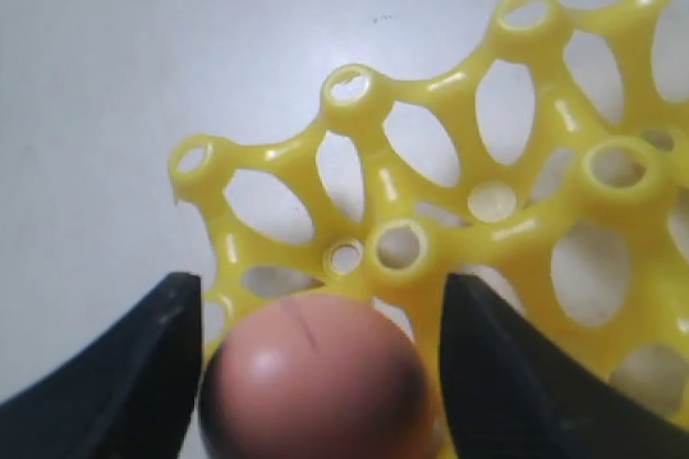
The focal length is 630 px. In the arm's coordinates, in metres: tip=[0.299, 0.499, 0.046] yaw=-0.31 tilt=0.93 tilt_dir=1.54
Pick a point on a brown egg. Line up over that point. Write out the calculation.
Brown egg: pixel (311, 388)
Going straight down, the gripper lands at: (325, 317)
Gap right in the picture ≈ 0.003 m
Gap up in the picture ≈ -0.016 m
Picture right, in the arm's axes = (cos(yaw), sin(yaw)) = (cos(-0.31), sin(-0.31)) = (0.952, -0.305)
Picture up, in the arm's axes = (-sin(yaw), cos(yaw)) = (0.305, 0.952)
Move = gap right × picture right + gap up × picture up = 0.003 × (0.952, -0.305) + (-0.016) × (0.305, 0.952) = (-0.002, -0.016) m
Target = tip + move = (0.299, 0.499) + (-0.002, -0.016) = (0.297, 0.483) m
Length of the move = √((-0.002)² + (-0.016)²) = 0.016 m
Lined up already (within 0.02 m)? 0.016 < 0.02, so yes
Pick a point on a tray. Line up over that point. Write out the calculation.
Tray: pixel (560, 216)
Going straight down, the gripper lands at: (325, 317)
Gap right in the picture ≈ 0.046 m
Gap up in the picture ≈ 0.025 m
Picture right, in the arm's axes = (cos(yaw), sin(yaw)) = (cos(-0.31), sin(-0.31)) = (0.952, -0.305)
Picture up, in the arm's axes = (-sin(yaw), cos(yaw)) = (0.305, 0.952)
Move = gap right × picture right + gap up × picture up = 0.046 × (0.952, -0.305) + 0.025 × (0.305, 0.952) = (0.051, 0.010) m
Target = tip + move = (0.299, 0.499) + (0.051, 0.010) = (0.350, 0.509) m
Length of the move = √(0.051² + 0.010²) = 0.052 m
Lined up already (within 0.02 m)? 0.052 ≥ 0.02, so no
